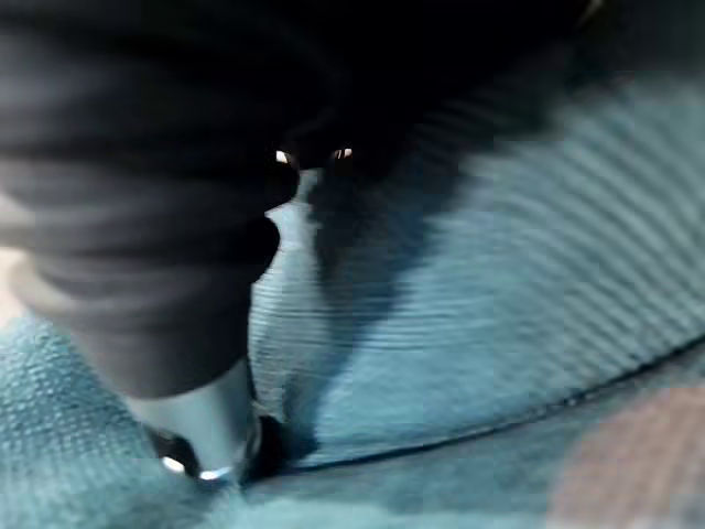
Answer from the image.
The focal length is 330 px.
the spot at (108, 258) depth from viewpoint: 6.9 centimeters
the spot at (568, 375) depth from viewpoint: 7.0 centimeters
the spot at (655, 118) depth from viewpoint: 6.8 centimeters
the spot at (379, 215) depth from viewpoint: 9.0 centimeters
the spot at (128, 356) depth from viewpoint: 8.8 centimeters
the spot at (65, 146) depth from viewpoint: 6.8 centimeters
